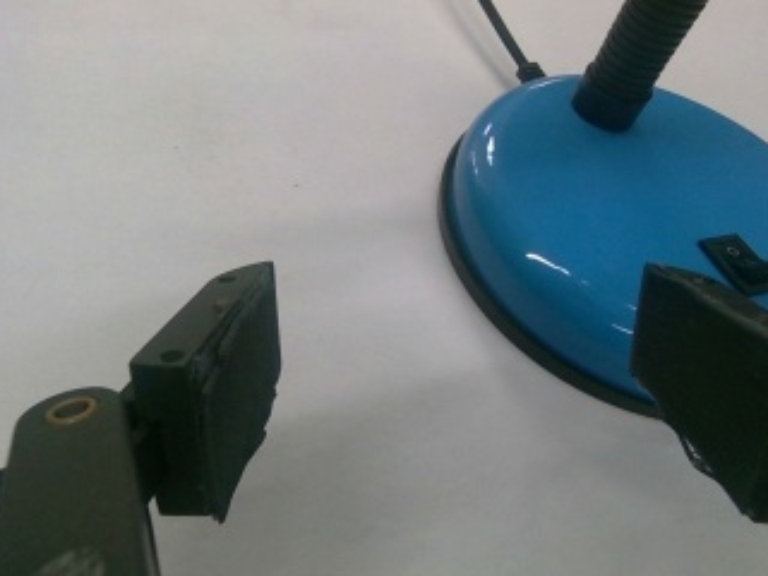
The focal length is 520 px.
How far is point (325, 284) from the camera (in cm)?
15.2
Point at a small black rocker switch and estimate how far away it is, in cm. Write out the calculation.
Position in the image: (742, 262)
Edges: (719, 236), (766, 291)
Size in pixels = √((766 − 719)² + (291 − 236)²) = 72 px
True size ≈ 2.0 cm
Depth = focal length × true size / size in pixels = 520 × 2.0 / 72 = 14.4 cm
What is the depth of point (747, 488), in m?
0.07
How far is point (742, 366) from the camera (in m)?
0.07
